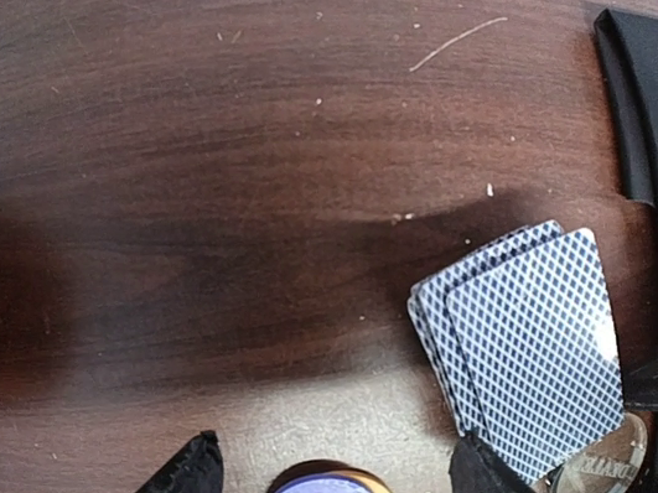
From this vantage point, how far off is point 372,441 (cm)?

That's 14.6 centimeters.

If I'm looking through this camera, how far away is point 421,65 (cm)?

It's 14.5 centimeters away.

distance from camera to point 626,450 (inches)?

About 6.3 inches.

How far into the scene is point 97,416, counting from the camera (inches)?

I'd estimate 5.3 inches.

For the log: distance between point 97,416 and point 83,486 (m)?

Somewhere around 0.037 meters.

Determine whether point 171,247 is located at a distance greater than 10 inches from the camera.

no

